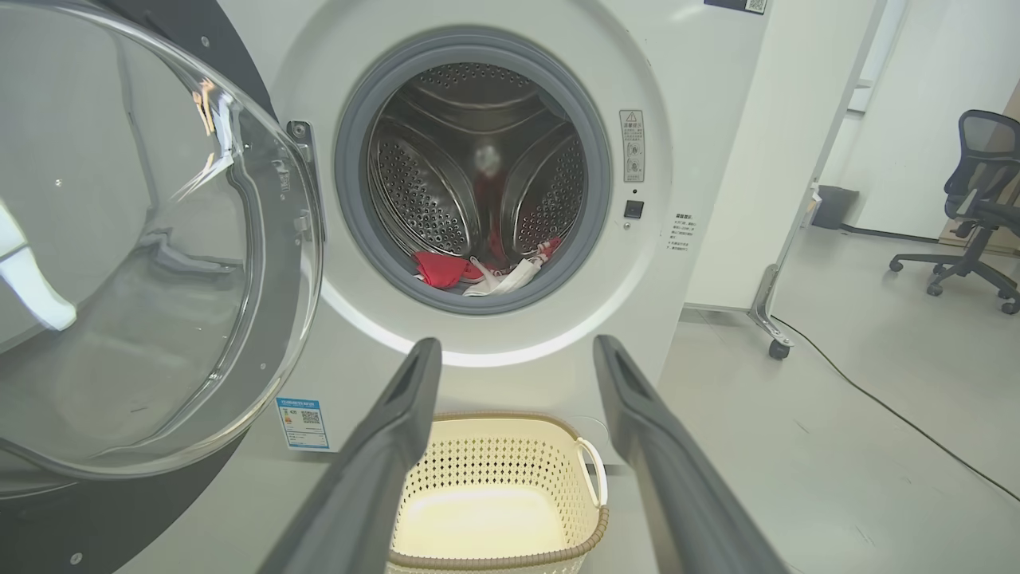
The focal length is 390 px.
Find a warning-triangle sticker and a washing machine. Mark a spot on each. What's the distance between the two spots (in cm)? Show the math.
Warning-triangle sticker: at (632, 145), depth ≈ 44.8 cm
Washing machine: at (701, 119), depth ≈ 41.8 cm
Difference across the image ≈ 6.9 cm
Depth difference = 44.8 - 41.8 = 3.0 cm
Total distance = √(difference across the image² + depth difference²) = √(6.9² + 3.0²) = 7.5 cm
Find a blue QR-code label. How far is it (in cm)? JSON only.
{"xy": [302, 423], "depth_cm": 61.4}
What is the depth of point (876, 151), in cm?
271.4
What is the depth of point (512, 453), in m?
0.61
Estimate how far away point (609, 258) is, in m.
0.51
